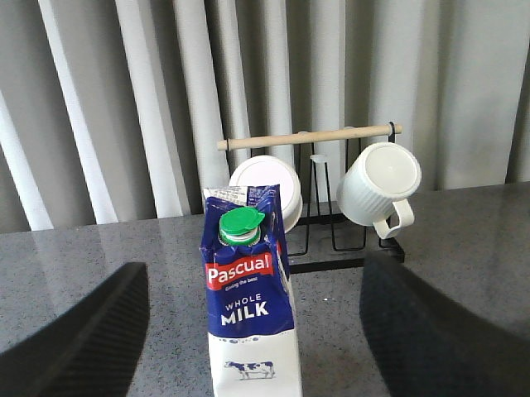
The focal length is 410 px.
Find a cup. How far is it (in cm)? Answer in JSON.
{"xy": [383, 177], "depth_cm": 47.1}
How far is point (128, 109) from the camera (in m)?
0.68
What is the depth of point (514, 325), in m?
0.43
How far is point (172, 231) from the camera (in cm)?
66.9
